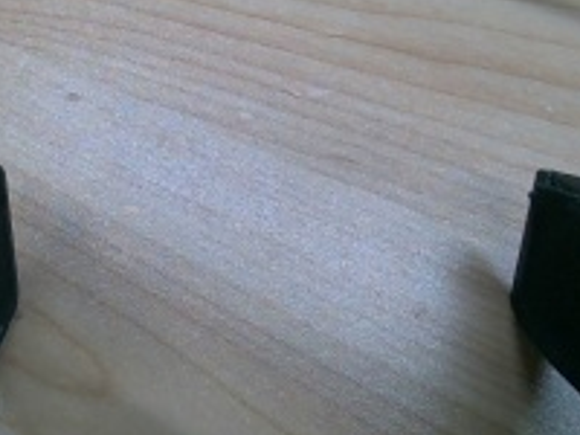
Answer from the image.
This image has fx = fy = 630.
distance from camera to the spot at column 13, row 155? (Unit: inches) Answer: 4.2 inches.
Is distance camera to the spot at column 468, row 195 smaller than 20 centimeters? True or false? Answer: True.
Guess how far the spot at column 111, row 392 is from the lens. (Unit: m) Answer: 0.093 meters.
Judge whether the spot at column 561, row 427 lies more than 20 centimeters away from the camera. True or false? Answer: False.
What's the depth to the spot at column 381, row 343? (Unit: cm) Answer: 10.2 centimeters.
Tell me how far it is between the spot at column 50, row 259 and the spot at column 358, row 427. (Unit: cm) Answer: 5.5 centimeters.
